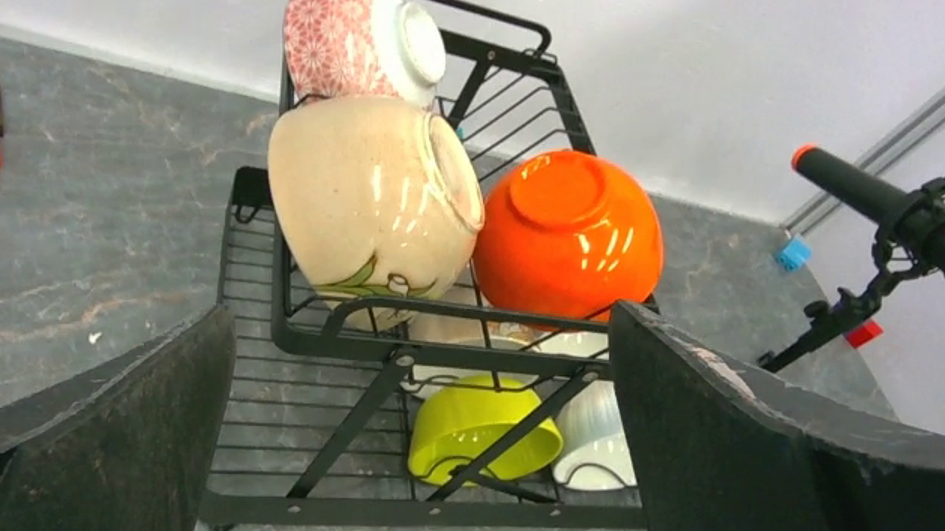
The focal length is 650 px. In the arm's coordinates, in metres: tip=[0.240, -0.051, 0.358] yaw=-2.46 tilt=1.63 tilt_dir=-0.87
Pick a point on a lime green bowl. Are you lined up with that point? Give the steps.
Lime green bowl: at (467, 416)
Going straight down, the gripper lands: below the picture
Gap right in the picture ≈ 0.135 m
Gap up in the picture ≈ 0.124 m
Picture right, in the arm's axes = (cos(yaw), sin(yaw)) = (cos(-2.46), sin(-2.46)) = (-0.777, -0.630)
Picture up, in the arm's axes = (-sin(yaw), cos(yaw)) = (0.630, -0.777)
Move = gap right × picture right + gap up × picture up = 0.135 × (-0.777, -0.630) + 0.124 × (0.630, -0.777) = (-0.027, -0.181) m
New position = tip + move = (0.240, -0.051) + (-0.027, -0.181) = (0.213, -0.232) m
Distance to move = √((-0.027)² + (-0.181)²) = 0.183 m
Lined up (within 0.02 m)? 0.183 ≥ 0.02, so no
